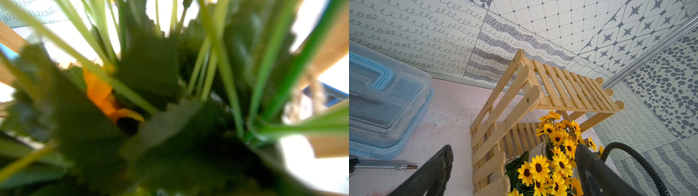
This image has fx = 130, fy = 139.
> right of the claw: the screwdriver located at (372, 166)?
no
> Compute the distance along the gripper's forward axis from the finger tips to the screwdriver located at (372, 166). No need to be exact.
around 9 centimetres
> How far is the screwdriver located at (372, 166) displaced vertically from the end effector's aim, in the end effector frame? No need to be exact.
16 centimetres down
